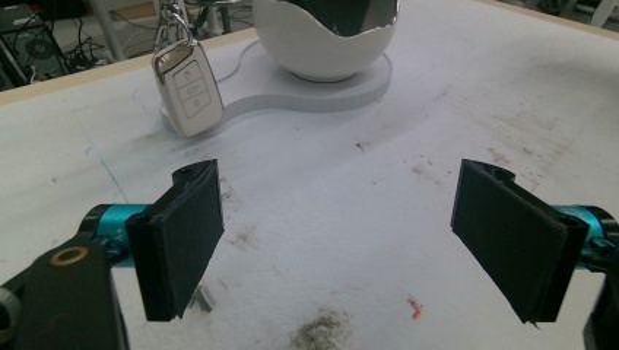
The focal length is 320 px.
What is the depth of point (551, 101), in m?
0.331
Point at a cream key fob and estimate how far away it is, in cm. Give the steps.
Pixel: (183, 73)
Edges: (173, 44), (201, 130)
Span in the image = √((201 - 173)² + (130 - 44)²) = 90 px
Physical span ≈ 6.5 cm
Depth = focal length · physical span / span in the image = 320 · 6.5 / 90 = 23.1 cm
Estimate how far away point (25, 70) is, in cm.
122.4
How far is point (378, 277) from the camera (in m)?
0.180
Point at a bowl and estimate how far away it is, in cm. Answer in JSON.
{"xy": [326, 37], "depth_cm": 25.2}
